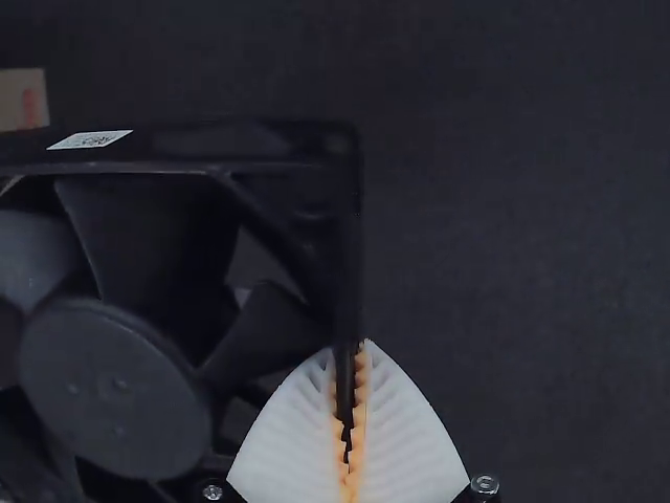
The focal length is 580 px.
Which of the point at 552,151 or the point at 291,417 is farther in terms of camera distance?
the point at 552,151

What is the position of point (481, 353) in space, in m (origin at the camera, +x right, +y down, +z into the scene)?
(0.062, 0.040, 0.250)

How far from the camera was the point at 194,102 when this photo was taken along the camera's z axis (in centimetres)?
24.3

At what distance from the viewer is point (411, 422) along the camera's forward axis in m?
0.12

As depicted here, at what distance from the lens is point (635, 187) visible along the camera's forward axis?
0.711 ft

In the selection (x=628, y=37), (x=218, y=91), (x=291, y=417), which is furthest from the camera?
(x=218, y=91)

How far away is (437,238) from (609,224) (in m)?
0.08

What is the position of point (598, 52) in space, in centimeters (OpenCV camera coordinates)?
(10.7, -8.9, 20.5)

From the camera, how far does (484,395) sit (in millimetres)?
255

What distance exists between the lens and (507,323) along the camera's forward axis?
0.800 ft

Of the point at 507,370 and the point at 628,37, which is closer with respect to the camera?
the point at 628,37

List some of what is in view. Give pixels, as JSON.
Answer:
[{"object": "black fan", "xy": [158, 315]}]

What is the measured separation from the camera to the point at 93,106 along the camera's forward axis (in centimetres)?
25.3

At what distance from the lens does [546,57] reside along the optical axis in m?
0.21

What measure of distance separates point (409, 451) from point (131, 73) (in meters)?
0.22

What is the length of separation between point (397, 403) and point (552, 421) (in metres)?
0.16

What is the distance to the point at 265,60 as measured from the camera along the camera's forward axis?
23.3 centimetres

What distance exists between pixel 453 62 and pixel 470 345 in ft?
0.40
